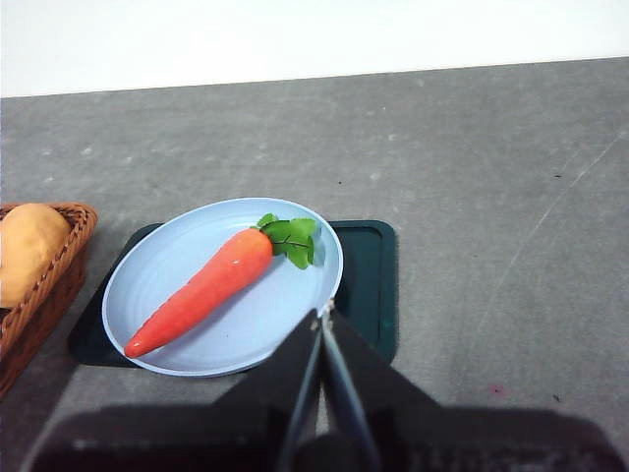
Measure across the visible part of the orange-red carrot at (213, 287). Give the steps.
True size ≈ 12.8 cm
Edge pixels: (146, 353), (266, 236)
Size in the image = √((266 − 146)² + (353 − 236)²) = 168 px
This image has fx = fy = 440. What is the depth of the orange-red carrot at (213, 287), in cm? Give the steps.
Distance from the camera = focal length × true size ÷ size in the image = 440 × 12.8 ÷ 168 = 33.5 cm
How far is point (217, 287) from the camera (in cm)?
34.5
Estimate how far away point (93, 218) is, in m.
0.399
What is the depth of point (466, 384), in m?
0.304
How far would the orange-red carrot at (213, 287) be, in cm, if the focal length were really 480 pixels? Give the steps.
Distance from the camera = focal length × true size ÷ size in the image = 480 × 12.8 ÷ 168 = 36.6 cm
